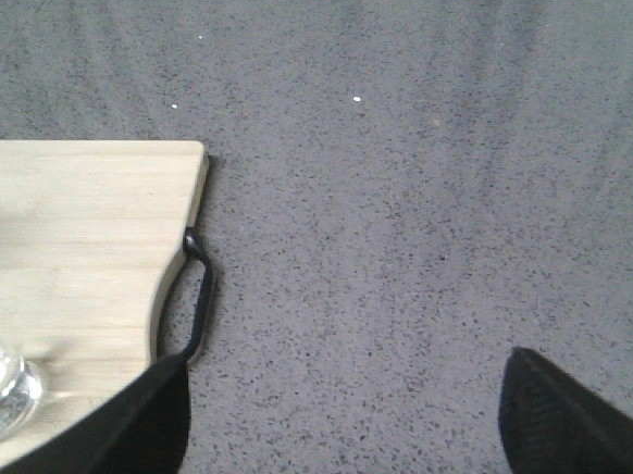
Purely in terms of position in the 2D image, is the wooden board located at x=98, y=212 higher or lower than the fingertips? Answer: Higher
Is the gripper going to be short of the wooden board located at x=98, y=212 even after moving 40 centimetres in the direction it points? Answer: No
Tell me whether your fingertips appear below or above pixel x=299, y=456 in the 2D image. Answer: Above
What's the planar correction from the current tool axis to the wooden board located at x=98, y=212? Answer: Left by 6.4 inches, down by 1.2 inches
